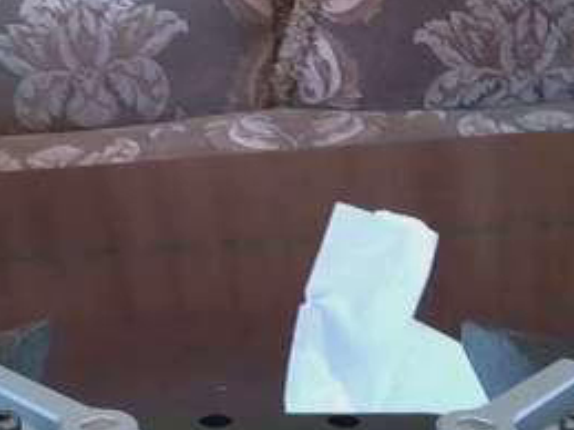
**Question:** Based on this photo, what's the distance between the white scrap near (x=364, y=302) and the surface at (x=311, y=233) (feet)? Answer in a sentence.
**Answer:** The white scrap near (x=364, y=302) and the surface at (x=311, y=233) sit about 0.4ft from each other.

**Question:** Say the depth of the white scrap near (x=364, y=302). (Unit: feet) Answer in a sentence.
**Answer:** In camera coordinates, the white scrap near (x=364, y=302) has a depth of 0.8ft.

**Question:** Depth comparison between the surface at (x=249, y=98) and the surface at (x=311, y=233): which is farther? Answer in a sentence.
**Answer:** Between the surface at (x=249, y=98) and the surface at (x=311, y=233), the one lying at greater depth is the surface at (x=249, y=98).

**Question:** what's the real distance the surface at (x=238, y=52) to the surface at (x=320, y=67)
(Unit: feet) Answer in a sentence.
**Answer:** The segment joining the surface at (x=238, y=52) and the surface at (x=320, y=67) has a length of 0.4ft.

